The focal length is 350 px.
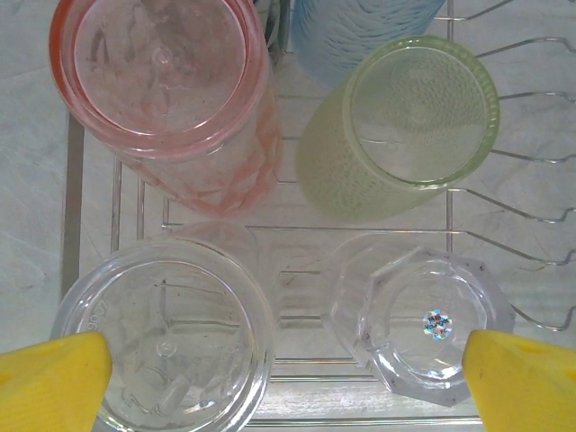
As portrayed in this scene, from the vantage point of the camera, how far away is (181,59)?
10.1 centimetres

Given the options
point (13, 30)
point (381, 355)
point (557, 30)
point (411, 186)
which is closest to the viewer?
point (411, 186)

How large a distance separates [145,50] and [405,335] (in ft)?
0.471

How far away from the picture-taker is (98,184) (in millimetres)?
254

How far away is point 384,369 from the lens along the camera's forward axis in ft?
0.489

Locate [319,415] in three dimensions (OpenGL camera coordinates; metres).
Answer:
(0.027, -0.146, -0.259)

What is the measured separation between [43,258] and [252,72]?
9.08 inches

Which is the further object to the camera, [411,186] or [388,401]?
[388,401]

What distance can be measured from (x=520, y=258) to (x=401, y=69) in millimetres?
219

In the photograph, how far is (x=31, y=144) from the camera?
0.826 feet

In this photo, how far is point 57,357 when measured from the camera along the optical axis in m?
0.074

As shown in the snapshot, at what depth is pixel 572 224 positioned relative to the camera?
10.90 inches

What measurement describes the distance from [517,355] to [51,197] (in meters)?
0.282

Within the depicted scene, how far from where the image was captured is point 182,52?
10.1 centimetres

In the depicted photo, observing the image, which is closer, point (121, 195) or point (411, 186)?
point (411, 186)

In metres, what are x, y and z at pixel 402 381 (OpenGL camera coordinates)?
(0.050, -0.069, -0.147)

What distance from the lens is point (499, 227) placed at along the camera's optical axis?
0.895 ft

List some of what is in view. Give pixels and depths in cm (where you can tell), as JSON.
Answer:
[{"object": "light blue cup", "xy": [360, 27], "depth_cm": 17.1}, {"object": "green cup", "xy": [405, 117], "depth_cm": 13.3}, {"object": "eight-sided clear cup", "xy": [424, 324]}, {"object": "round clear cup", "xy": [162, 333]}, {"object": "pink-red cup", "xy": [162, 80], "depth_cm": 10.0}]
